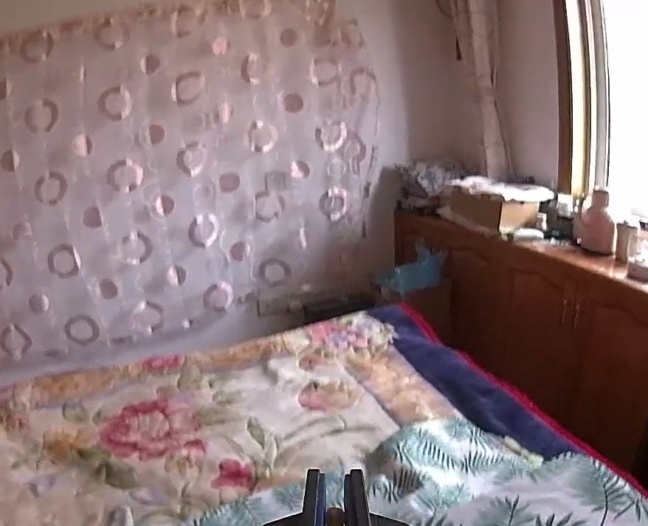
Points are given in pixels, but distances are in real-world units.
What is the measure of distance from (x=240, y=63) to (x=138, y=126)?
0.51 m

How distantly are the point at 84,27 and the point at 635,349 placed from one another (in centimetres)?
236.6

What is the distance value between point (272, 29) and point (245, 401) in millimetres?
1625

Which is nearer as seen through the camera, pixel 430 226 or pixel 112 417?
pixel 112 417

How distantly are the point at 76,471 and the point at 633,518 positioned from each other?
3.382ft

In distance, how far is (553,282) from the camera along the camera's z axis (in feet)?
4.76

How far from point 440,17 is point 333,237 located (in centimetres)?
137.5

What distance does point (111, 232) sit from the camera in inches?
71.12

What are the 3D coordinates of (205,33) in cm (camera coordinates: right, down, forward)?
(-50.6, -103.6, 177.4)

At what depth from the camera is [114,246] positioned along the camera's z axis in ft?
5.98

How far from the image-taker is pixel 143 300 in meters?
1.93

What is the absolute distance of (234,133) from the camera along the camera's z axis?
1933mm

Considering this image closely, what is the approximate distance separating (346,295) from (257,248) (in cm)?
51.0

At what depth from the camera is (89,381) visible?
3.953ft

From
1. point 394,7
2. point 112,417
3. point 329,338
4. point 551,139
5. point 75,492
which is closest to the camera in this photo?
point 75,492

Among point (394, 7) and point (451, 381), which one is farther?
point (394, 7)

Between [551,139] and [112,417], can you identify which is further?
[551,139]

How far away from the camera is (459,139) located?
224.9cm

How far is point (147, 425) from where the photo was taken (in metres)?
1.01

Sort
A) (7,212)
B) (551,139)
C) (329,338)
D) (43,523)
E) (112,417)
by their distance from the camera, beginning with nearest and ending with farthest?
1. (43,523)
2. (112,417)
3. (329,338)
4. (7,212)
5. (551,139)

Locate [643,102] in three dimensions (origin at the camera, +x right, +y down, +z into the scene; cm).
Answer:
(128.2, -76.1, 146.4)

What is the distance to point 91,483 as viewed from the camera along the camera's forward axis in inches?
31.13

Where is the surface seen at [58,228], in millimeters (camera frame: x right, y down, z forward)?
(-1117, -206, 1704)
